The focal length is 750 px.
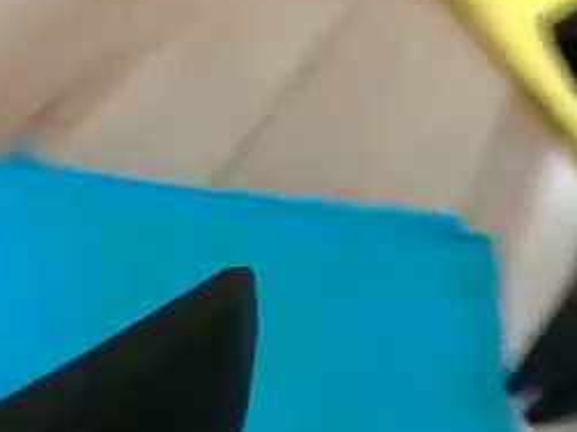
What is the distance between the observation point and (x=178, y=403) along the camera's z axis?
0.253ft

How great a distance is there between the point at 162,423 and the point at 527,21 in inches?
13.30

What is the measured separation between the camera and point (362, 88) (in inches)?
11.99

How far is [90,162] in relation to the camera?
0.776ft

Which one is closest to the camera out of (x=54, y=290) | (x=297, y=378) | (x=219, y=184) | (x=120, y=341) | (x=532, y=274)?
(x=120, y=341)

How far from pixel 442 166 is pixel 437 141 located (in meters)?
0.012

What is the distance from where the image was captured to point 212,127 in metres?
0.262

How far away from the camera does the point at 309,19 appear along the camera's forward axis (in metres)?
0.296

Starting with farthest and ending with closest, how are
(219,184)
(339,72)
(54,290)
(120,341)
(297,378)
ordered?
(339,72) > (219,184) > (297,378) > (54,290) > (120,341)

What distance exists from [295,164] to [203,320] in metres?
0.194

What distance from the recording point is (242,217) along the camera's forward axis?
239mm

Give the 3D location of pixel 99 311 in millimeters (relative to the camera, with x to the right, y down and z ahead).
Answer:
(-51, 26, 212)

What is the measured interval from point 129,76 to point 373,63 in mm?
110

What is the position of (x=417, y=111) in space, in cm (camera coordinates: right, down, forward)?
(5.7, -4.6, 32.0)

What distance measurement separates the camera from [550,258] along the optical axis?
0.349 m

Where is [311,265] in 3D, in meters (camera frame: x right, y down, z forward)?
(0.008, 0.016, 0.245)

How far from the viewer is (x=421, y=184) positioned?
31.3 cm

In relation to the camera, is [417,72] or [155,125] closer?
[155,125]

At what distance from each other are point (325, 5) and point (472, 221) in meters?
0.113

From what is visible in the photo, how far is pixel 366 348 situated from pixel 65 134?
0.117 m

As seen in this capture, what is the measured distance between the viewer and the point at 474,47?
1.149 feet

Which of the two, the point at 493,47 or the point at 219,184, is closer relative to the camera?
the point at 219,184

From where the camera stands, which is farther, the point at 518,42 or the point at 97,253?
the point at 518,42
